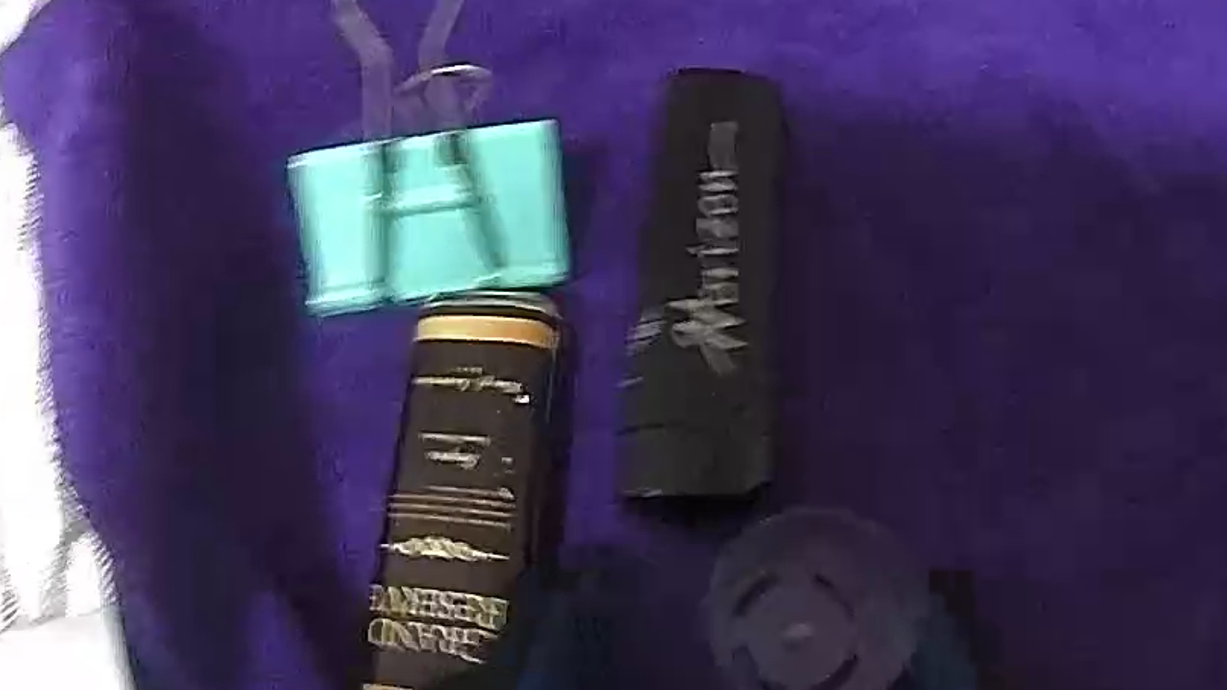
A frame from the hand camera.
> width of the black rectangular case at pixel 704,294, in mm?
20mm
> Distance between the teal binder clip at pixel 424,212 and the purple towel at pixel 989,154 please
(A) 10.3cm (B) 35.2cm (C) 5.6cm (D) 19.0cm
(A) 10.3cm
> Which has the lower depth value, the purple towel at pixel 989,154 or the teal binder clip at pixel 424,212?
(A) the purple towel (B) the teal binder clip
(B) the teal binder clip
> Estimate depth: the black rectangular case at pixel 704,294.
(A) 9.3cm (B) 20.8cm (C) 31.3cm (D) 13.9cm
(D) 13.9cm
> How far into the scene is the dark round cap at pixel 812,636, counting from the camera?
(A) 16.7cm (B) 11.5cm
(B) 11.5cm
